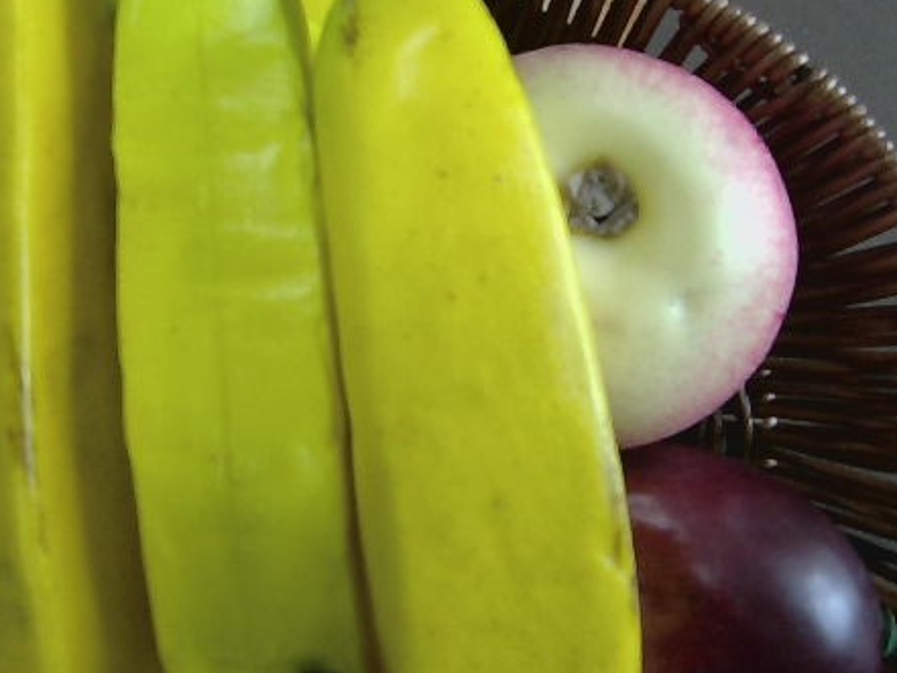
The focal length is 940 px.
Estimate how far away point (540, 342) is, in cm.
11.7
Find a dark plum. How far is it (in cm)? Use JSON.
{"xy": [745, 588], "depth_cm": 17.2}
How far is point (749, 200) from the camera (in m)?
0.166
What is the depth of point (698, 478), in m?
0.182
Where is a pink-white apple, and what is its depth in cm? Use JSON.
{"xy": [664, 224], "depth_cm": 16.3}
